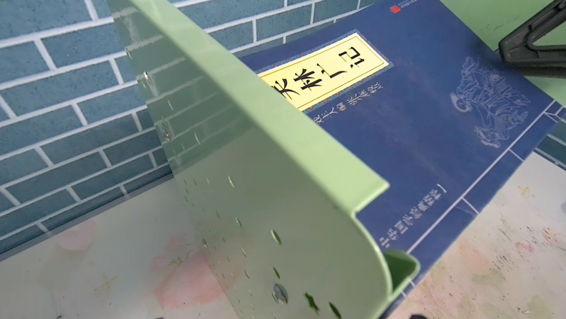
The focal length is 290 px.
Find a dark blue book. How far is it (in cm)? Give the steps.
Position in the image: (396, 77)
Endpoints: (338, 21), (490, 199)
Size in pixels = √((490 - 338)² + (199 - 21)²) = 234 px
True size ≈ 12.2 cm
Depth = focal length · true size / size in pixels = 290 · 12.2 / 234 = 15.1 cm
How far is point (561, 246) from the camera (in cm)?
47.1
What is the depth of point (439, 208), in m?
0.127
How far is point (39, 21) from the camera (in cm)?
30.9
